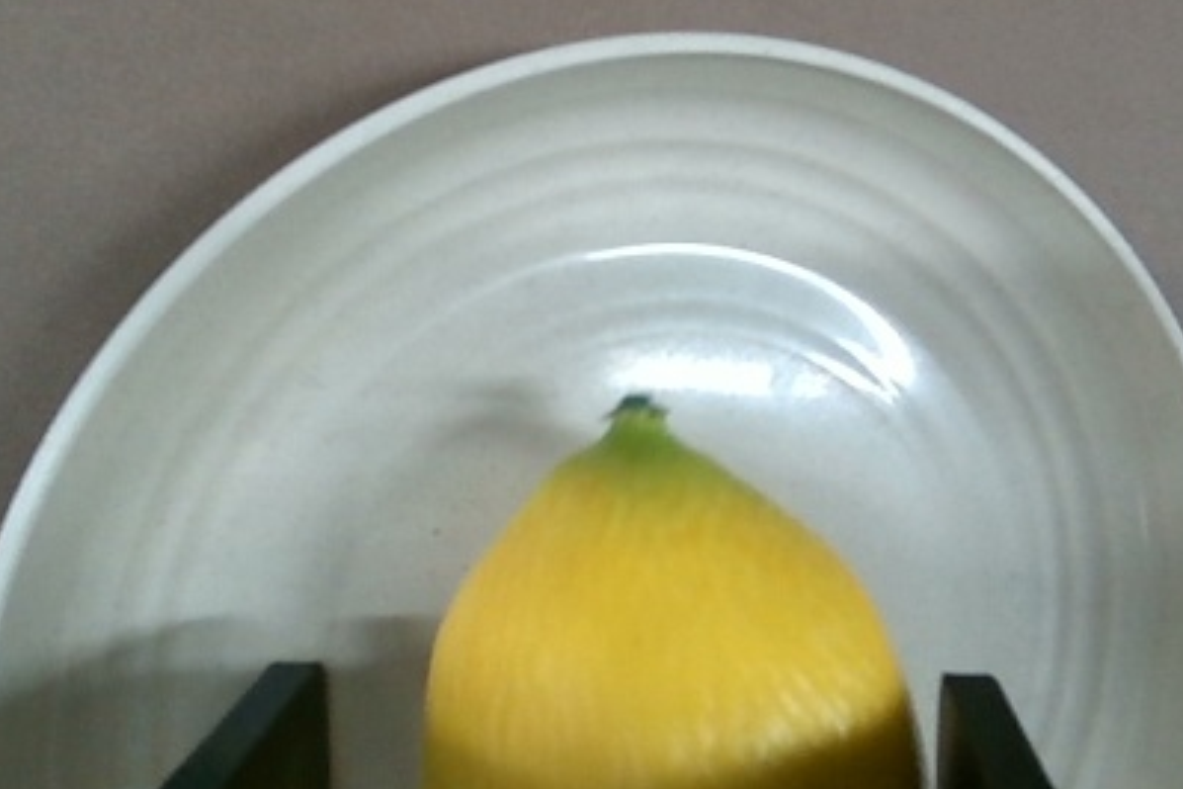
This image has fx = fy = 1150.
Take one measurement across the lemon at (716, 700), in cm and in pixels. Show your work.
Real span ≈ 6.0 cm
Endpoints: (428, 700), (908, 700)
Apparent span = 908 - 428 = 480 px
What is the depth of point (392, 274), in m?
0.154
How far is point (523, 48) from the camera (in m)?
0.174
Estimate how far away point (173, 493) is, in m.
0.146
